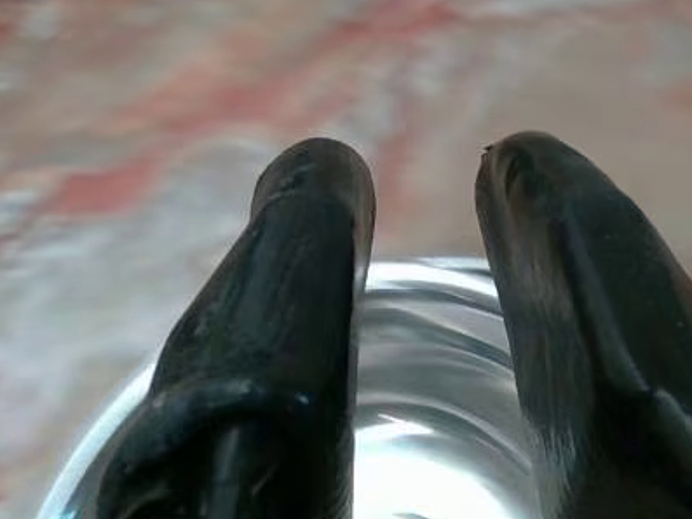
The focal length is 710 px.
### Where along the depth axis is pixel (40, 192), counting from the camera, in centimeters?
~34.5 centimeters

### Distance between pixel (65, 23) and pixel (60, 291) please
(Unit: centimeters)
~25.8 centimeters

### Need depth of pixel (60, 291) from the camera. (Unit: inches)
~11.7 inches

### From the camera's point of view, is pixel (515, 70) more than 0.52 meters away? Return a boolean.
false

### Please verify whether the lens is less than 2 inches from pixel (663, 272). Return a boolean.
false

